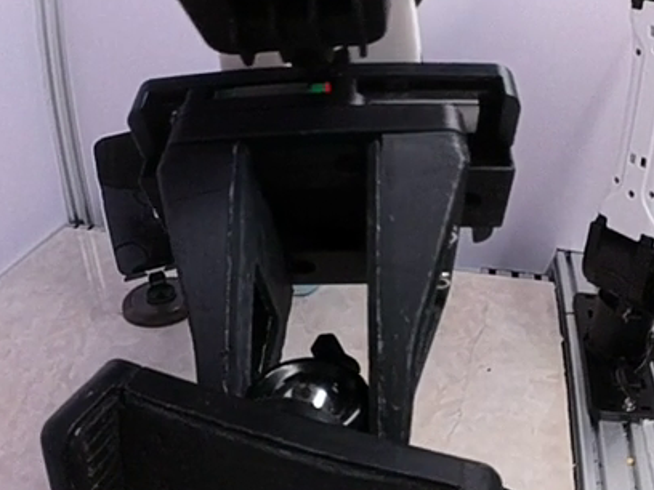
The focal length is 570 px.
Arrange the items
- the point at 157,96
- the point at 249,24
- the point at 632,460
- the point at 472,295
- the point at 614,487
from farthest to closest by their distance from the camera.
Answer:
1. the point at 472,295
2. the point at 632,460
3. the point at 614,487
4. the point at 157,96
5. the point at 249,24

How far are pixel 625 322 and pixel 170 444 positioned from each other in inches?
18.82

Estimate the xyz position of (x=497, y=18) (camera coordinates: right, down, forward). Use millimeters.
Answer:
(191, -265, 600)

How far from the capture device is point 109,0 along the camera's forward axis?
709mm

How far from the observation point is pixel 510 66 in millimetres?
623

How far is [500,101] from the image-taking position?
131 millimetres

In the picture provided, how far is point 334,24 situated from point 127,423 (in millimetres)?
75

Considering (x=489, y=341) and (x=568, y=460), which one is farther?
(x=489, y=341)

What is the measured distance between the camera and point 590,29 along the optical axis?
575 mm

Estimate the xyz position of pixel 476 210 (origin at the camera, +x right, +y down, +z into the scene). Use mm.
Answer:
(41, -10, 150)

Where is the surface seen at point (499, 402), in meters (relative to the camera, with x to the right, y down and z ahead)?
(0.150, 0.138, 0.466)

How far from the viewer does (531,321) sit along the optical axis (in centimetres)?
57.4

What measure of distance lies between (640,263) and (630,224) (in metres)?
0.03

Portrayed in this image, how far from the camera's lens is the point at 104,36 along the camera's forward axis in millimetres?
736

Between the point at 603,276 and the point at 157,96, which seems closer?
the point at 157,96

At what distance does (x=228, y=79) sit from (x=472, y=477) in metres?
0.11

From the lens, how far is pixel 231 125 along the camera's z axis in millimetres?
127

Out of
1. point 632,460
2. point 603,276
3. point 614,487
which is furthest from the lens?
point 603,276

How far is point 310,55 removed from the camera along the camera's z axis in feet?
0.42

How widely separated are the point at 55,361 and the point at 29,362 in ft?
0.10

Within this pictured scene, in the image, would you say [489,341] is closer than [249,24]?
No

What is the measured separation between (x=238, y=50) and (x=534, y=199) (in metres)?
0.66

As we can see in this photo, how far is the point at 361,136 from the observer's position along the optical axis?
12.3 cm
